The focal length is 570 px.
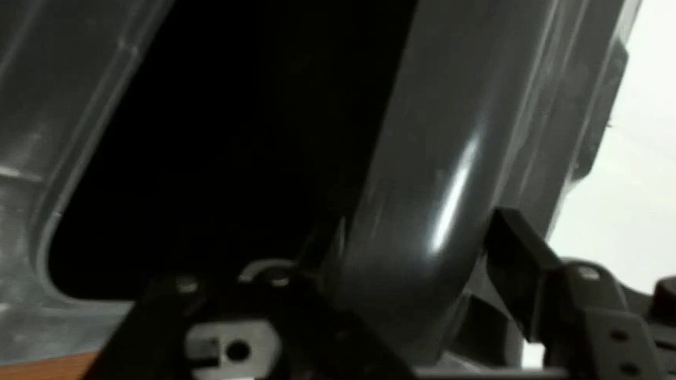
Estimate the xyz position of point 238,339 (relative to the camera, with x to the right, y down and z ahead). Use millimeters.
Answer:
(-20, 30, 115)

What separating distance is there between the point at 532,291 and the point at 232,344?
0.260 ft

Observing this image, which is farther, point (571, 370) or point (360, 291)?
point (360, 291)

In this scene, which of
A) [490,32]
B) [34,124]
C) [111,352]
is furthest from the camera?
[34,124]

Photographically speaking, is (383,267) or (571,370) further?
(383,267)

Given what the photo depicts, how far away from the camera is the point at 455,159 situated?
15.0cm

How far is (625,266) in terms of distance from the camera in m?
2.268

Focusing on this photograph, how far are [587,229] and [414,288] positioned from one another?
2.356 metres

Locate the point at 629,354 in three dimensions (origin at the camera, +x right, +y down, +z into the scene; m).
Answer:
(0.046, 0.026, 0.095)

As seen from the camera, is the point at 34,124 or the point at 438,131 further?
the point at 34,124

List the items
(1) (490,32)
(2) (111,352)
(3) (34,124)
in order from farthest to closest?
(3) (34,124), (1) (490,32), (2) (111,352)

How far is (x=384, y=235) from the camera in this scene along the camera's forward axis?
0.488 feet

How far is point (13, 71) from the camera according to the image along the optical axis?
0.187 m

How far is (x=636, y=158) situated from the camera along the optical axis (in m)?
1.932

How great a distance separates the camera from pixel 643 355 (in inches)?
3.73

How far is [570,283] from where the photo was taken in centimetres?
13.1

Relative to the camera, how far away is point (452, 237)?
0.154 metres

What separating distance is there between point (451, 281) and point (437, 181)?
0.095 feet

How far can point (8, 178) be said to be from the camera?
20.9cm

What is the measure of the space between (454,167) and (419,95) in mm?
21

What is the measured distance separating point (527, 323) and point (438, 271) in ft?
0.085

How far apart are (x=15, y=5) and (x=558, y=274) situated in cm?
18.1

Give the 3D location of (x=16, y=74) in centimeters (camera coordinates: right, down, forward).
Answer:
(-11.0, -4.0, 18.9)
